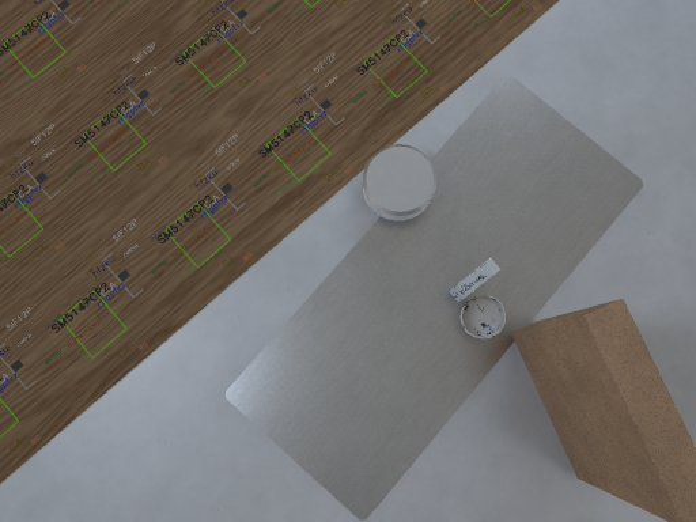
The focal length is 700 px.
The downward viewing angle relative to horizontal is 81 deg.
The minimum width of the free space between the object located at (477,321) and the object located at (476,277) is 0.005 m.
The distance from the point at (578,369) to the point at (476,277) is 0.164 m.
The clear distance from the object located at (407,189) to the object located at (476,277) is 0.091 m.
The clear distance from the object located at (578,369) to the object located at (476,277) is 0.064 m.
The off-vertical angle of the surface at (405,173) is 90 deg.
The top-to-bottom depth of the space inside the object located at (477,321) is 0.017 m.
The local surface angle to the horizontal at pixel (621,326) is 0 deg.
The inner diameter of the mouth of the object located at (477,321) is 0.048 m.
